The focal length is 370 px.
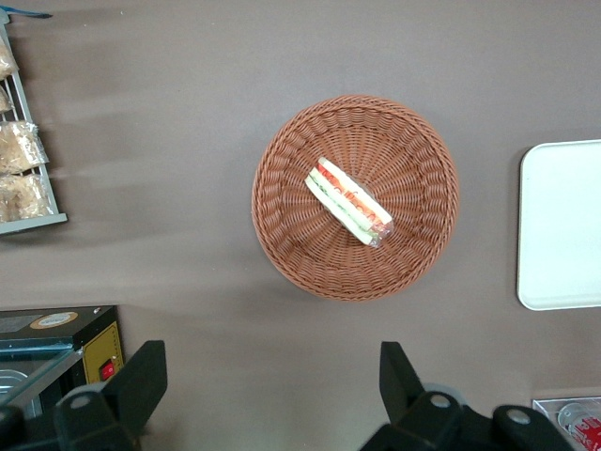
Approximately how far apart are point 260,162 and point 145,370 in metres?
0.407

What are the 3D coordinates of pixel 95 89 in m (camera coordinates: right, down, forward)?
(-0.315, -0.213, 0.549)

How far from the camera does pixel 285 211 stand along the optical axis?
0.562 meters

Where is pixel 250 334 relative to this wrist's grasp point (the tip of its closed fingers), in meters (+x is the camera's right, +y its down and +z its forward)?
(-0.077, 0.122, 0.449)

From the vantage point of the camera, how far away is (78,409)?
0.100 m

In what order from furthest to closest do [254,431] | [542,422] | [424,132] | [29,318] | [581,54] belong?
[254,431], [29,318], [581,54], [424,132], [542,422]

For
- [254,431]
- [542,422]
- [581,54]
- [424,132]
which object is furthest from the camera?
[254,431]

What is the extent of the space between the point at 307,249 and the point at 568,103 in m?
0.448

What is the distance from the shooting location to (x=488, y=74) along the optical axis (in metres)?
0.536

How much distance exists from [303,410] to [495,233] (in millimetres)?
438

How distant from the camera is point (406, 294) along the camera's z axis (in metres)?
0.596

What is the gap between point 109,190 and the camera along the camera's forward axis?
1.886ft

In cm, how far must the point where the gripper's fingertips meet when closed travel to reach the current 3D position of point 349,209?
32.6

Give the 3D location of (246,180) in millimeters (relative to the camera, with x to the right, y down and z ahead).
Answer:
(-88, -77, 568)

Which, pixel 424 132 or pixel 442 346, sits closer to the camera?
pixel 424 132

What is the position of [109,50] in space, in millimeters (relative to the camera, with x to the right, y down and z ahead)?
(-289, -268, 539)

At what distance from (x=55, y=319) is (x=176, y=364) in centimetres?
19.9

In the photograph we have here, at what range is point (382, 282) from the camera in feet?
1.804

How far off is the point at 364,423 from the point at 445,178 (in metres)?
0.442

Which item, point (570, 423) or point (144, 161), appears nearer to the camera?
point (144, 161)

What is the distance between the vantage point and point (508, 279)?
0.589 metres

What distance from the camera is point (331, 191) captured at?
0.497 m

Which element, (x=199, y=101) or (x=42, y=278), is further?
(x=42, y=278)

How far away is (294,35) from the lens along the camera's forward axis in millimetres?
531

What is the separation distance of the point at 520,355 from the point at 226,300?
503 millimetres

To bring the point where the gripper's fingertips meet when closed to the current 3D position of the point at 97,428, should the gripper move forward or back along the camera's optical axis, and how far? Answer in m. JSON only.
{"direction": "back", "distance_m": 0.073}

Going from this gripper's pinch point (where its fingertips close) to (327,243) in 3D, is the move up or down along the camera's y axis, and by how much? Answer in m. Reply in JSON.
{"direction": "up", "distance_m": 0.032}
